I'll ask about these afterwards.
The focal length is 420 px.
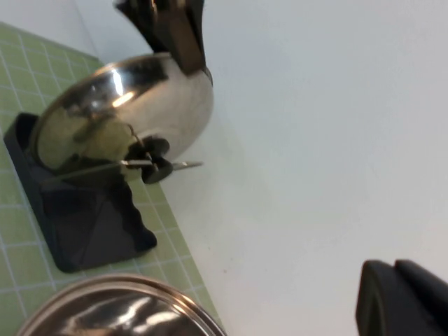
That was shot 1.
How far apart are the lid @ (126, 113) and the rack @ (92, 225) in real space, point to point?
18.3 centimetres
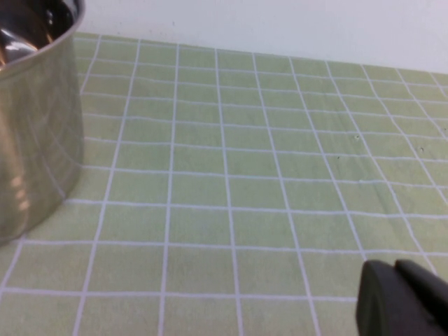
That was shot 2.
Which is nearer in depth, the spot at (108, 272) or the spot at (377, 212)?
the spot at (108, 272)
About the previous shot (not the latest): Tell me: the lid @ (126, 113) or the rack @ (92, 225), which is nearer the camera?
the lid
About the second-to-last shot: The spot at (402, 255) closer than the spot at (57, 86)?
yes
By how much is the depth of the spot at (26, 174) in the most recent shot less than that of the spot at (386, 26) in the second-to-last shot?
21.2 centimetres
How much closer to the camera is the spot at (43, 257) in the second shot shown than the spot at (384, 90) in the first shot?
19.5 centimetres
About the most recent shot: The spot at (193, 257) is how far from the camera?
30.3 centimetres
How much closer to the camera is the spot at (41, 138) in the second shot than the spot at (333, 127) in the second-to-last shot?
24.9 centimetres
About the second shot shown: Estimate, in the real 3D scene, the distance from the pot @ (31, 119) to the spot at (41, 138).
1.8 centimetres
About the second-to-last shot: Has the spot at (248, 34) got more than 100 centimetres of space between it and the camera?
no
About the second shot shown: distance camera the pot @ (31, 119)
25.5 centimetres
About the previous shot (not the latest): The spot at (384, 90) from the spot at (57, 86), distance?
45.9 centimetres
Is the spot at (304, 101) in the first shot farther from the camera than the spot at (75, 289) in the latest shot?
yes
